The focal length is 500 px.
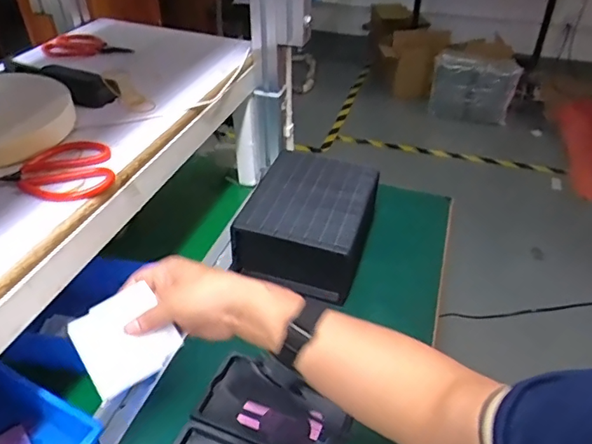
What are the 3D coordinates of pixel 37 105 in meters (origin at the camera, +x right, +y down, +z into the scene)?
(-0.286, -0.129, 0.562)

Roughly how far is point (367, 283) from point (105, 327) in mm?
381

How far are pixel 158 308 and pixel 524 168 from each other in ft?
7.30

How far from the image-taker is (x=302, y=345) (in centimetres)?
44.3

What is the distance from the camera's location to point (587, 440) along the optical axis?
251mm

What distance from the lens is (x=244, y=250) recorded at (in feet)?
2.21

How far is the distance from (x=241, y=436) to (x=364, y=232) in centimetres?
33.7

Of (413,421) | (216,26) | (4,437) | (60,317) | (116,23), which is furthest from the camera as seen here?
(216,26)

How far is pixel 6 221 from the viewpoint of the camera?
0.43m

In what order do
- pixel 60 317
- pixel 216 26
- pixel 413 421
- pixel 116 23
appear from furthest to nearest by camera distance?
pixel 216 26 → pixel 116 23 → pixel 60 317 → pixel 413 421

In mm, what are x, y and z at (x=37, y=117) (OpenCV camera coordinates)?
(-284, -115, 559)

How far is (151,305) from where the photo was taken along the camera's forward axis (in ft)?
1.55

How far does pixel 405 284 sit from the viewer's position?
29.14 inches

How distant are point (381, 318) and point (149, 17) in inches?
86.49

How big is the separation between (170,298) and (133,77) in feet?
1.18

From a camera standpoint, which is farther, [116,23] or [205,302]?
[116,23]

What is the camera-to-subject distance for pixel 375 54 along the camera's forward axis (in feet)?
8.70

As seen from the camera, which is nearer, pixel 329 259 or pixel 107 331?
pixel 107 331

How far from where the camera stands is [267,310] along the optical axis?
443 mm

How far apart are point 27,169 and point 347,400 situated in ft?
1.23

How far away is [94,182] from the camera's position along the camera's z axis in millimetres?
474

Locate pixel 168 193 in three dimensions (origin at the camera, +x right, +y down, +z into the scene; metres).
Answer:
(-0.217, -0.049, 0.856)

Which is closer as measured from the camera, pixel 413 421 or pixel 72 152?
pixel 413 421
